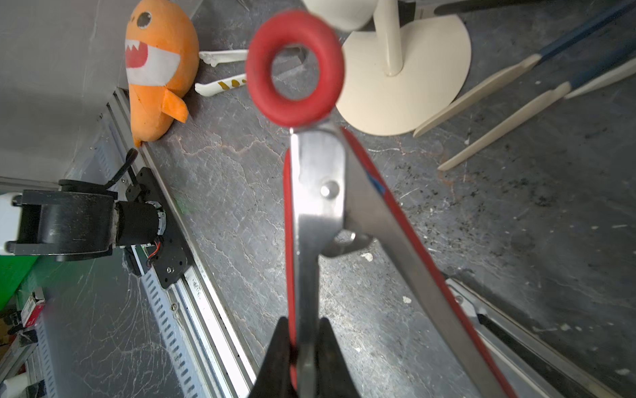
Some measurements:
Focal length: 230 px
(1) How far from the surface at (411, 301) is the surface at (244, 97)?
Solution: 324 millimeters
(2) How far from the surface at (385, 119) is the surface at (154, 126)?
Solution: 355 millimeters
(3) How far from the surface at (249, 251) is the surface at (565, 165)?
Solution: 326 millimeters
(4) Checking: how far is the surface at (385, 119) from my camera right now?
Solution: 246 millimeters
(5) I'd like to know which is nearer the camera: the surface at (154, 126) or the surface at (249, 251).
Solution: The surface at (249, 251)
(6) Give the depth of the surface at (180, 246) relative to the camera.
Solution: 338 millimeters
(7) What's the camera depth reading for the surface at (565, 165)?
Solution: 194 millimeters
